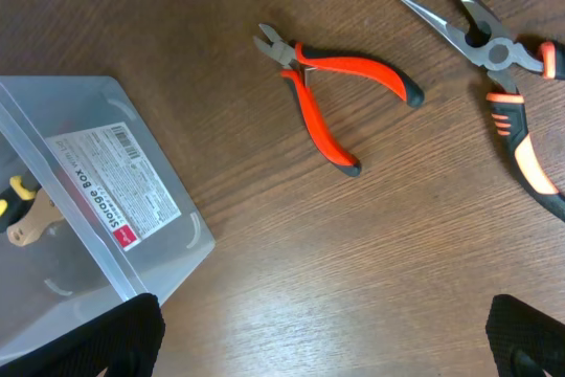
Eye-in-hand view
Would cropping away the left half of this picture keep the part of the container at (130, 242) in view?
No.

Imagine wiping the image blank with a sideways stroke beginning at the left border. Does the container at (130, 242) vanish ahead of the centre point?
Yes.

